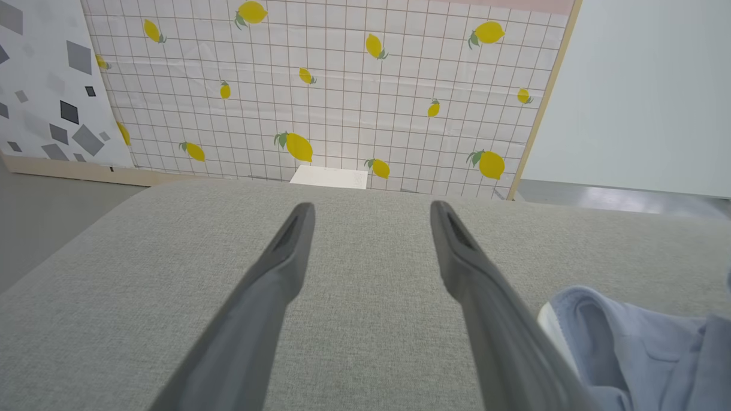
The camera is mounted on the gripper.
Which of the spot at (221, 374) and the spot at (240, 18) is the camera farther from?
My answer is the spot at (240, 18).
Estimate the distance from the camera to the spot at (281, 259). I need it in cm. Round it.
Close to 8 cm.
Compare the spot at (490, 158) with the spot at (288, 284): which one is closer to the camera?
The spot at (288, 284) sits closer.
Please tell me the depth of the spot at (260, 77) as seen from the camera. I need it in cm. Round it.
It's about 77 cm away.
Does the spot at (145, 268) sit beyond the 20 cm mark from the camera?
yes
